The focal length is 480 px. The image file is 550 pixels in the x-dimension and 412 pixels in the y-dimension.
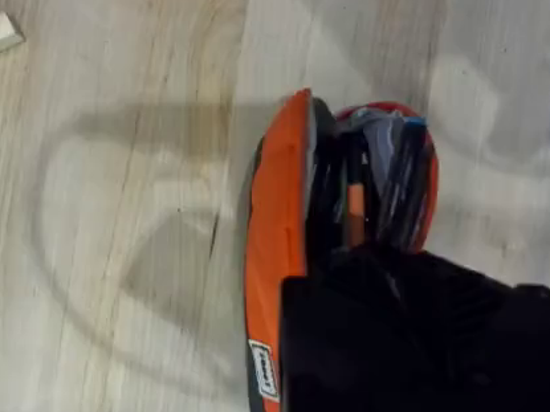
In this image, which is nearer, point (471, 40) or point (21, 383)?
point (21, 383)

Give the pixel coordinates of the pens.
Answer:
[399, 178]

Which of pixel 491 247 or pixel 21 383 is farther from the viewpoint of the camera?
pixel 491 247

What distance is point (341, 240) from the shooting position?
0.997ft

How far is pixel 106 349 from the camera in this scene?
0.328m

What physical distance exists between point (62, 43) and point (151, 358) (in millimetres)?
222

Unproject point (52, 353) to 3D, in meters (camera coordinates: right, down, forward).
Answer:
(-0.152, 0.101, 0.325)

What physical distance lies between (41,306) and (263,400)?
0.162 metres

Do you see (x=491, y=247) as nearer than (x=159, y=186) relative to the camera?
No

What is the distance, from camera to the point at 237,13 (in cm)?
33.4

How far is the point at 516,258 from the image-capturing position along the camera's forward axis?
13.97 inches

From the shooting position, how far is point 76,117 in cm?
32.5

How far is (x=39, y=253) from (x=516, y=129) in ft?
1.138

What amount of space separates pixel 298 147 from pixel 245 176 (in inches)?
3.76

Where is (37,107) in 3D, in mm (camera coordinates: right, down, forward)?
(-159, -65, 323)

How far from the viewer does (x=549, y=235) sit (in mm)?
357

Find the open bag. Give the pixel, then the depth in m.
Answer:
(276, 244), 0.253 m

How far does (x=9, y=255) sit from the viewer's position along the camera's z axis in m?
0.322

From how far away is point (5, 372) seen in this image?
0.323 metres
